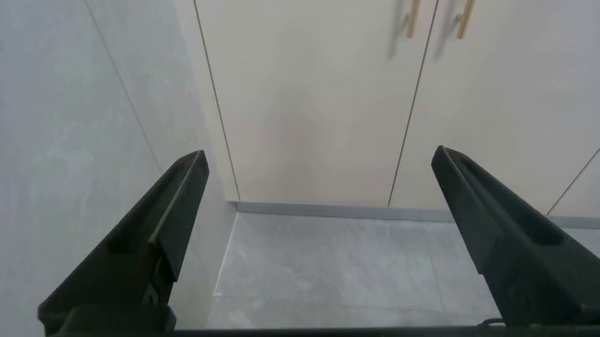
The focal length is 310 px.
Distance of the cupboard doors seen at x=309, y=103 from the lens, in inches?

Maybe 22.5 in.

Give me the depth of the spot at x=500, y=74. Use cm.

About 50.7 cm.

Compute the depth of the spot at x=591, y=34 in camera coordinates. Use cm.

The depth is 45.4 cm.

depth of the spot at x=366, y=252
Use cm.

78.0 cm.

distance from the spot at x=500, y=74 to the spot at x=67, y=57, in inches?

Looks like 24.1 in.

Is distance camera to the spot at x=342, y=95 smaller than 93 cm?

Yes.

